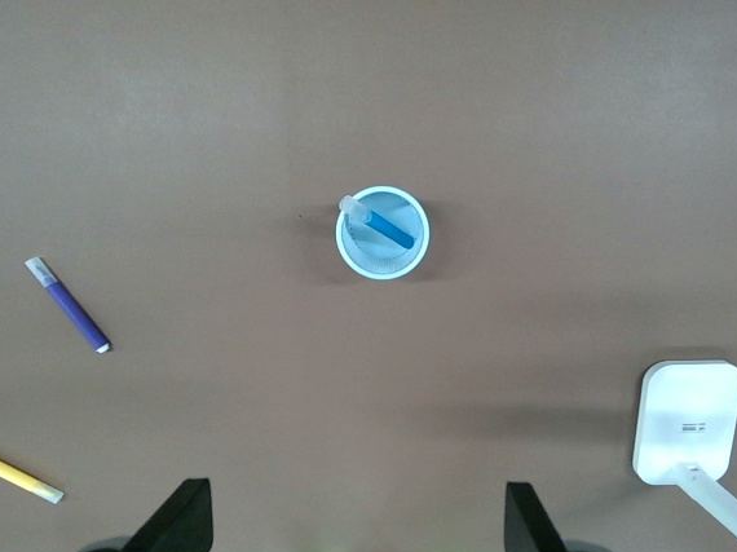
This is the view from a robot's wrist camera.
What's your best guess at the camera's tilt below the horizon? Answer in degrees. 79
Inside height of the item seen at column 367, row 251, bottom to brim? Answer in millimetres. 88
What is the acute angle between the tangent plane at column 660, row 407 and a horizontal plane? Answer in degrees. 1
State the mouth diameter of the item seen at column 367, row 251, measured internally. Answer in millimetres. 82
